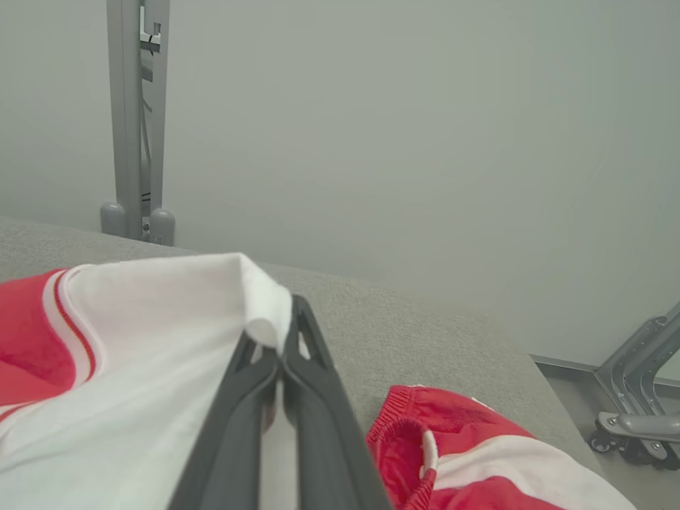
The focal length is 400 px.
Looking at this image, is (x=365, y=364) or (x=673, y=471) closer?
(x=365, y=364)

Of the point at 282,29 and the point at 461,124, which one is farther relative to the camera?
the point at 461,124

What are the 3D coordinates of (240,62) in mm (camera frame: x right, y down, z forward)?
(-125, -244, 486)

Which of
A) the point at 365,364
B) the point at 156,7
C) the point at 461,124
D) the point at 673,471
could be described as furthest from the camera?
the point at 673,471

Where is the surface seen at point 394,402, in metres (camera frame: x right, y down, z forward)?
(0.031, 0.085, 0.242)

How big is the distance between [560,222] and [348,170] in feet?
1.094

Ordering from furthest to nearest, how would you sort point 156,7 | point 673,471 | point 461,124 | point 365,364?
1. point 673,471
2. point 461,124
3. point 156,7
4. point 365,364

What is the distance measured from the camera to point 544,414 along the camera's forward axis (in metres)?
0.319

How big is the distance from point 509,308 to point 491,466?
56.9 cm

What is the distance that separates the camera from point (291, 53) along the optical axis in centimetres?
48.7

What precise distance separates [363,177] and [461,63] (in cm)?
18.8

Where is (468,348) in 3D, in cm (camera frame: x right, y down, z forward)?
(10.4, 7.6, 35.2)

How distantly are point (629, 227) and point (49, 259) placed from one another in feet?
2.522

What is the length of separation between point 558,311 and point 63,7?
88.5cm

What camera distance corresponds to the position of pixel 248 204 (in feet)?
1.993

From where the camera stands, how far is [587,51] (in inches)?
20.25

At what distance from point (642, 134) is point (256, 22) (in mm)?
526

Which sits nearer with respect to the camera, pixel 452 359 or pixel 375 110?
pixel 452 359

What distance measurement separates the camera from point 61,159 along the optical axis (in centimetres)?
52.3

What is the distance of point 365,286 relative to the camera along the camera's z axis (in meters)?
0.384

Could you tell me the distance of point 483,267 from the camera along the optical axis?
70.7 cm

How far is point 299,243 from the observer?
2.151 ft

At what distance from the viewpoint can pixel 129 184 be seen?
565 mm
